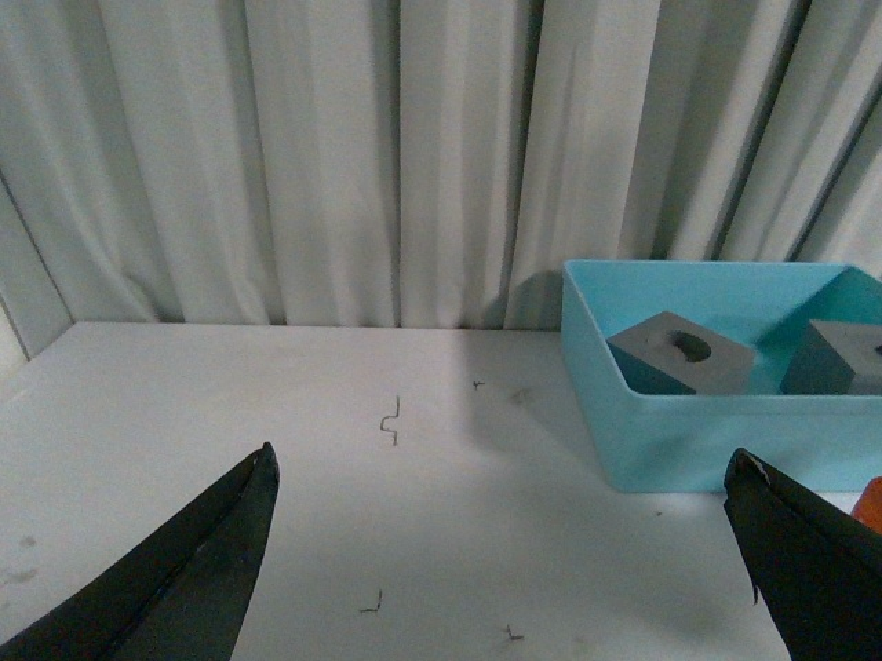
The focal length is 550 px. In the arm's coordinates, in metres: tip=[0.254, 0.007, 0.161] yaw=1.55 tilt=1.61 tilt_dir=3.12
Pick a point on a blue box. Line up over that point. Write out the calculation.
Blue box: pixel (662, 441)
Spot straight below the gripper: below the image
Gap right in the image ≈ 0.159 m
Gap up in the image ≈ 0.237 m
Image right, in the arm's axes = (cos(yaw), sin(yaw)) = (cos(1.55), sin(1.55)) = (0.021, 1.000)
Image up, in the arm's axes = (-sin(yaw), cos(yaw)) = (-1.000, 0.021)
Move = gap right · image right + gap up · image up = 0.159 · (0.021, 1.000) + 0.237 · (-1.000, 0.021) = (-0.234, 0.164) m
Target = tip + move = (0.254, 0.007) + (-0.234, 0.164) = (0.020, 0.171) m
Distance to move = √((-0.234)² + 0.164²) = 0.286 m
Lined up already (within 0.02 m)? 0.286 ≥ 0.02, so no
